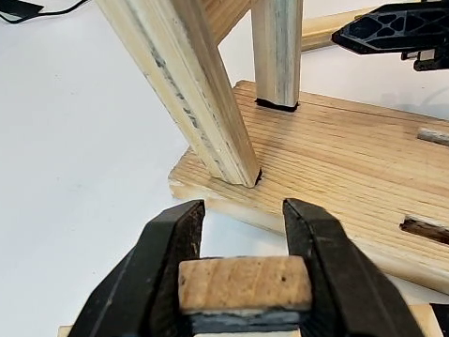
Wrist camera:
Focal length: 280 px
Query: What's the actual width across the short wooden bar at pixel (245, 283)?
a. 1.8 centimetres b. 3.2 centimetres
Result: a.
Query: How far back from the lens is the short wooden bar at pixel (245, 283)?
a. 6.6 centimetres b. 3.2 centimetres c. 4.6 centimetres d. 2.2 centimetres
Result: a.
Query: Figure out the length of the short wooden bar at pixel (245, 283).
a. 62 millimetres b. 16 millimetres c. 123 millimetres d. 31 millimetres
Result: d.
